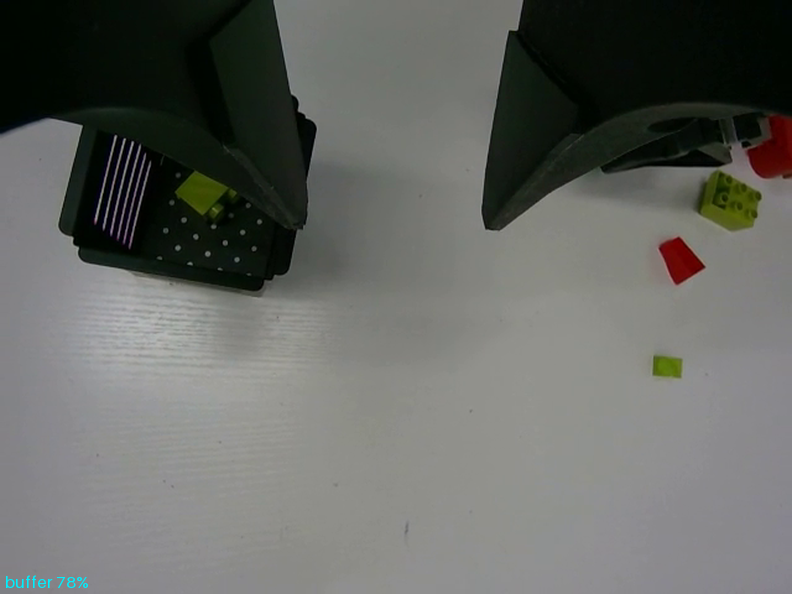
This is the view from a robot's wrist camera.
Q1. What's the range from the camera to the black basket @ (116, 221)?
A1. 0.230 m.

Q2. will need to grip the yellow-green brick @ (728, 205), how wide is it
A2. 0.051 m.

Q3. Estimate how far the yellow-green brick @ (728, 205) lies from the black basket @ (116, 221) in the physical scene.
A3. 0.436 m.

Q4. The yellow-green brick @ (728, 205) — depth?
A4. 0.389 m.

